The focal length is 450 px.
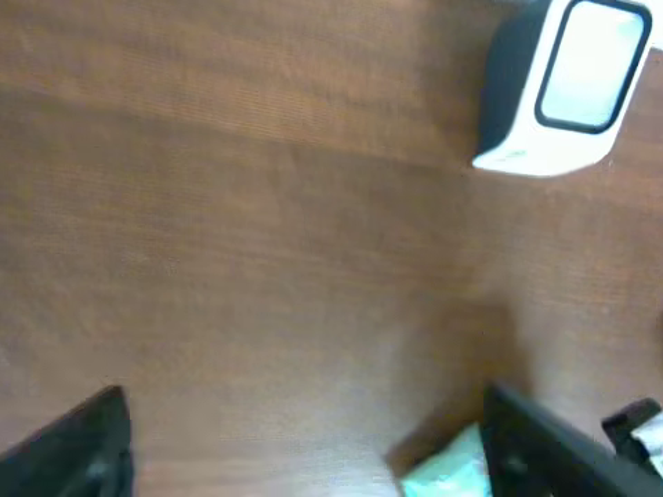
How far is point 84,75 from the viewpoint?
287mm

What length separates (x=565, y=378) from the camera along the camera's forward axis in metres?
0.420

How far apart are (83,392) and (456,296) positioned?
0.292 meters

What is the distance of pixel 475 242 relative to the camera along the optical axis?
38.4 cm

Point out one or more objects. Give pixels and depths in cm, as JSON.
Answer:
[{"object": "green packet", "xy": [445, 468], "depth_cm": 35.6}, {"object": "scanner", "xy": [569, 83], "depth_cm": 31.1}]

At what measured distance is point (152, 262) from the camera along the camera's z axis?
306 mm

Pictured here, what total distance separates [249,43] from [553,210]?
0.961 feet

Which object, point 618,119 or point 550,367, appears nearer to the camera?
point 618,119

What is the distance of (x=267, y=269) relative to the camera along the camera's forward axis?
1.084 ft

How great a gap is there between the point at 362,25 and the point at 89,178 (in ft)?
0.754

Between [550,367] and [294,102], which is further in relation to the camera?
[550,367]

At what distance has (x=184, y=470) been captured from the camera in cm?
31.9

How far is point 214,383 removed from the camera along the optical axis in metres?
0.323

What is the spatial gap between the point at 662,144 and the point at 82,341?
1.746ft

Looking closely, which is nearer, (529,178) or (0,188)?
(0,188)

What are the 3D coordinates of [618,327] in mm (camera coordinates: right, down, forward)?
(271, 75, 435)

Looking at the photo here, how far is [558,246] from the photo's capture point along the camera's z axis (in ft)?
1.345

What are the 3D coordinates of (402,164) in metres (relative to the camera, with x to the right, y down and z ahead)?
(0.056, -0.066, 0.360)
